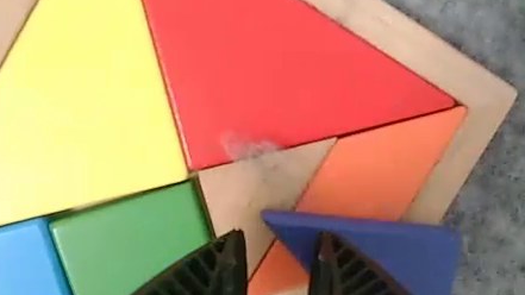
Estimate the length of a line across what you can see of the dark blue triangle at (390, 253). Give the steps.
Physical size ≈ 4.7 cm
Endpoints: (284, 211), (454, 279)
Apparent size = √((454 - 284)² + (279 - 211)²) = 183 px
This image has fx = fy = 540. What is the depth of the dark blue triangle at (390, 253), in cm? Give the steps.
Depth = focal length · physical size / apparent size = 540 · 4.7 / 183 = 13.9 cm
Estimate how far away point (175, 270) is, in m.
0.109
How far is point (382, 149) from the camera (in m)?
0.136
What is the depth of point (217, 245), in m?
0.120
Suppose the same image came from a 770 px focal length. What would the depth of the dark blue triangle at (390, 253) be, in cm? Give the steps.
Depth = focal length · physical size / apparent size = 770 · 4.7 / 183 = 19.8 cm
